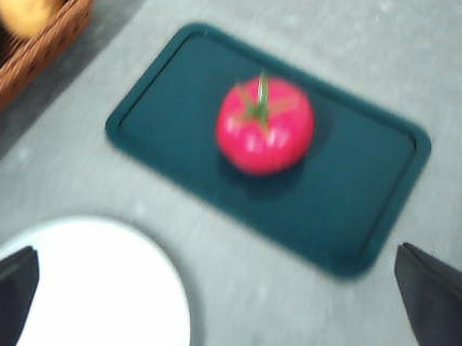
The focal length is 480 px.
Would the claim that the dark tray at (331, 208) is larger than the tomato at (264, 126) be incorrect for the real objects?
No.

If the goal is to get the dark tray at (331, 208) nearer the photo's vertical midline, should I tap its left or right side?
Right.

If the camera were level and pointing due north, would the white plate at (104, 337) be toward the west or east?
West.

